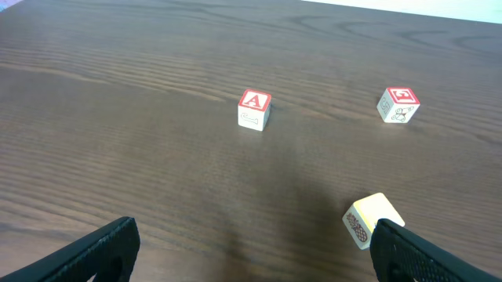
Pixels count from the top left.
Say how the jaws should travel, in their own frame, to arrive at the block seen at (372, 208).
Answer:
Right 0.095 metres, down 0.063 metres, forward 0.085 metres
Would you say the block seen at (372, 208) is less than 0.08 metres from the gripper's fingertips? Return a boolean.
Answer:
False
